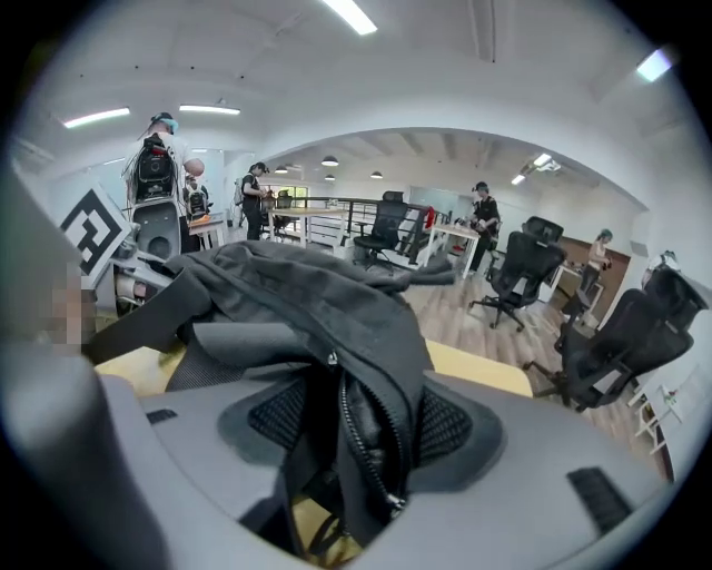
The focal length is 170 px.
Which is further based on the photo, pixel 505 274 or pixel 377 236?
pixel 377 236

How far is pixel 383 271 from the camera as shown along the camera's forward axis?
2.564 meters

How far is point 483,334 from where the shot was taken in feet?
4.606

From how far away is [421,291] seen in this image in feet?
6.873

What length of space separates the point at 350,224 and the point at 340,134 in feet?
5.691

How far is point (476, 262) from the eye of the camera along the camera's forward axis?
2834mm

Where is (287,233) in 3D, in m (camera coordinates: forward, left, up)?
(3.959, 1.826, 1.342)

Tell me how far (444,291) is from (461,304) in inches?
13.14

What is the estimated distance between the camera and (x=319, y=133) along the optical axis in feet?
8.605

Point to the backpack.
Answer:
(302, 291)

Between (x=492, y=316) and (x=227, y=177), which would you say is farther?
(x=227, y=177)

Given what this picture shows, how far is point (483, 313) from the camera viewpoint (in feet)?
5.686

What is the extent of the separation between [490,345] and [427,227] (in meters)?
2.228

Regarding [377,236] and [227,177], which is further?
[227,177]

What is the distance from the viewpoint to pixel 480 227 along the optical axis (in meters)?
2.530

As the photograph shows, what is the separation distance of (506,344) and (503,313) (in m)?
0.666

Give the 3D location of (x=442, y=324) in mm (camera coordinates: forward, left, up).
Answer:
(1518, -807, -376)

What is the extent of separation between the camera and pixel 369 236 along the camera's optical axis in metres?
2.579
